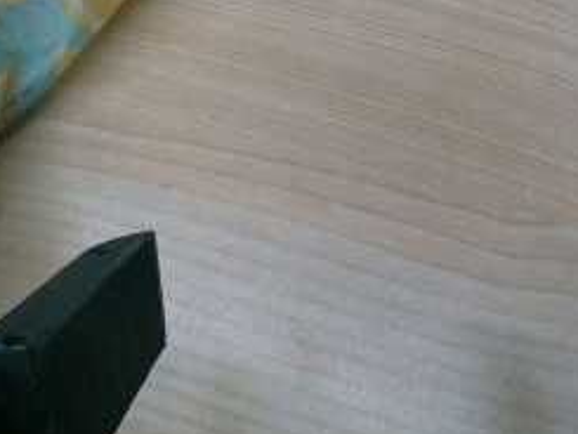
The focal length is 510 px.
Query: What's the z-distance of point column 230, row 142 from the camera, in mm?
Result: 155
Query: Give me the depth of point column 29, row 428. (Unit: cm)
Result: 6.3
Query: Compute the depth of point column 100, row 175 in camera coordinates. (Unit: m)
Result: 0.154
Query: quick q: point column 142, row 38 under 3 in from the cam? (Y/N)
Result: N
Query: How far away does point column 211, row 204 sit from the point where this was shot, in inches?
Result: 5.7
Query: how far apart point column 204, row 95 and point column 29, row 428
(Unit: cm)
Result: 12.0
